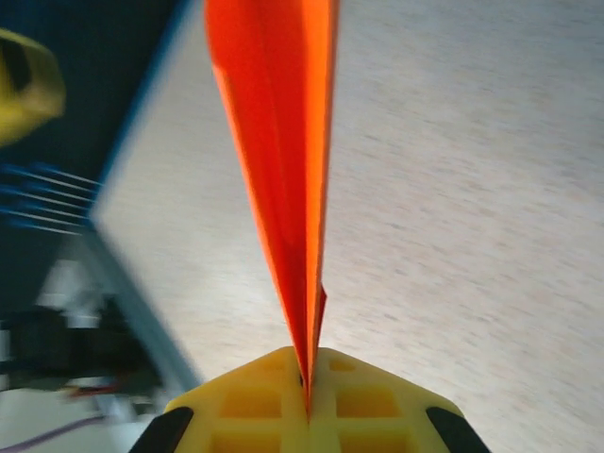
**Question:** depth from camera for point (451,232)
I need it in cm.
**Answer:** 28.1

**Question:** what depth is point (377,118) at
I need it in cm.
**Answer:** 34.2

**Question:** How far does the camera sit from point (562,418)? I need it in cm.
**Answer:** 22.0

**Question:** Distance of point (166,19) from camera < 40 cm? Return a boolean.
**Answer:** False

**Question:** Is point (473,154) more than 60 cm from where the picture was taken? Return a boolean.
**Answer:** False

